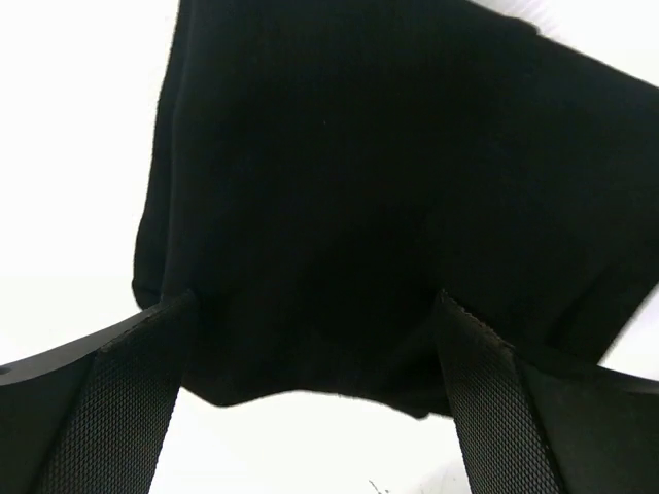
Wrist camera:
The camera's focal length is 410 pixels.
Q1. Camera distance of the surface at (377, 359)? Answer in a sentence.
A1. The camera is separated from the surface at (377, 359) by 7 in.

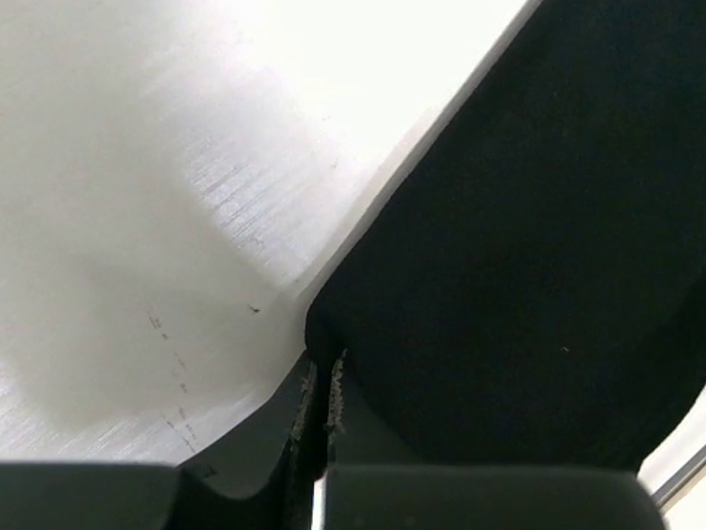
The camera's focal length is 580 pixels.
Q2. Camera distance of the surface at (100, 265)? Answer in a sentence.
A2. The camera is separated from the surface at (100, 265) by 4 in.

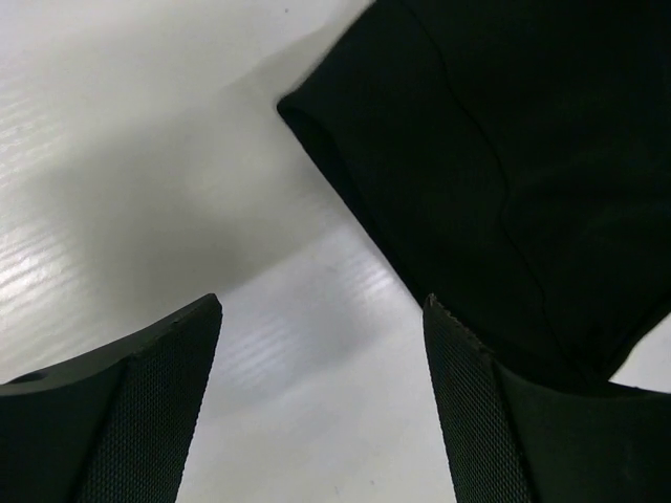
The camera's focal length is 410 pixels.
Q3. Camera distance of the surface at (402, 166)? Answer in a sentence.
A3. The camera is separated from the surface at (402, 166) by 8 in.

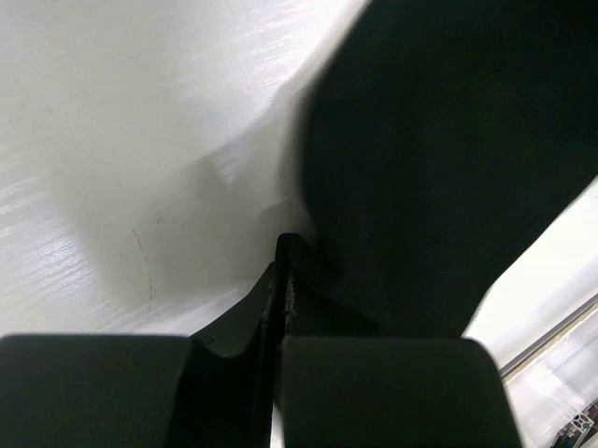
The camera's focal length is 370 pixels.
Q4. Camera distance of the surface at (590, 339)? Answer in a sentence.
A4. The camera is separated from the surface at (590, 339) by 18 in.

